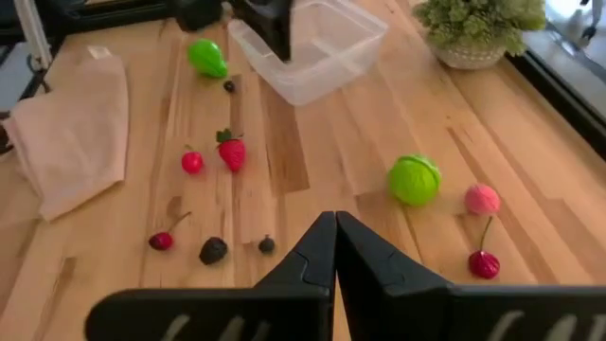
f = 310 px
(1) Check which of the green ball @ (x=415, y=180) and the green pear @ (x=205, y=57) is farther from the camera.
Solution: My answer is the green pear.
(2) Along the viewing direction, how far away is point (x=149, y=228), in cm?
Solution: It's about 32.8 centimetres away.
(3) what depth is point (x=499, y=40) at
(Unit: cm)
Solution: It's 36.1 centimetres away.
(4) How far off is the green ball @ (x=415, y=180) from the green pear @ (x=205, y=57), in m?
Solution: roughly 0.342 metres
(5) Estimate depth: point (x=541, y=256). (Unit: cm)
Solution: 27.9 centimetres from the camera.
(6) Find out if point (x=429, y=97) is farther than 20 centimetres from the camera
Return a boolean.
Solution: True
